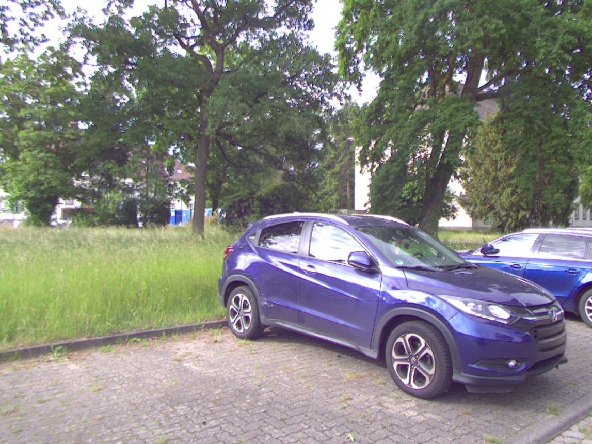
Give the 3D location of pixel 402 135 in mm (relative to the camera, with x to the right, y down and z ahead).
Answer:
(5150, -4064, 25030)

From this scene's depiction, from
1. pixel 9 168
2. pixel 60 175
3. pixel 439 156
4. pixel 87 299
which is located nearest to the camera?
pixel 87 299

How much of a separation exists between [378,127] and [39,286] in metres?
26.1

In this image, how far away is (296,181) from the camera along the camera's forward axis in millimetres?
29298

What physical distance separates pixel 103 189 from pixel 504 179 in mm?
34667

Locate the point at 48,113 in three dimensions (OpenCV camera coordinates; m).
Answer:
(-23.93, -10.09, 48.64)

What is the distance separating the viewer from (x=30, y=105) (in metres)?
43.6

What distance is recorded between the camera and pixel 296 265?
228 inches

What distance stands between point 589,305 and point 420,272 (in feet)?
14.7

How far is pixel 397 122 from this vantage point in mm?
28293

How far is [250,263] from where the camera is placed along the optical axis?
6341 millimetres

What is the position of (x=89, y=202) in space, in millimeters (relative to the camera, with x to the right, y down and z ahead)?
(-17626, -1594, 43093)

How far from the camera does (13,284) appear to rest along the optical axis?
6388 millimetres

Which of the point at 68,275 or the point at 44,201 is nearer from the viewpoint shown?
the point at 68,275

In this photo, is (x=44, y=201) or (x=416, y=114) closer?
(x=416, y=114)

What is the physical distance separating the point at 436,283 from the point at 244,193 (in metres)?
29.6

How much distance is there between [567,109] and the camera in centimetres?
2226

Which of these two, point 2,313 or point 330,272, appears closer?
point 330,272

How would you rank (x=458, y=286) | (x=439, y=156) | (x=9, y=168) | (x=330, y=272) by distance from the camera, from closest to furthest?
(x=458, y=286)
(x=330, y=272)
(x=439, y=156)
(x=9, y=168)

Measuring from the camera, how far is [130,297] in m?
7.00

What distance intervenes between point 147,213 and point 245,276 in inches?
1642

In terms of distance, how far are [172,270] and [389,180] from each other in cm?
1810

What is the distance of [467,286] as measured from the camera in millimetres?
4500
